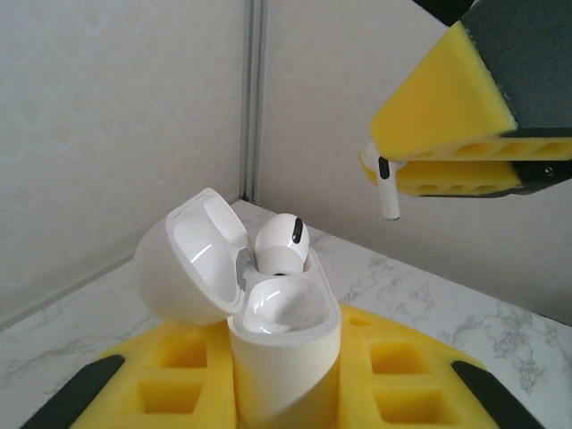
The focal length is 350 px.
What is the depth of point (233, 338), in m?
0.070
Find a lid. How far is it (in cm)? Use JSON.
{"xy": [189, 261], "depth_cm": 7.1}
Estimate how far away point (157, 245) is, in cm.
7.3
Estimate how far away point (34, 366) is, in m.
0.414
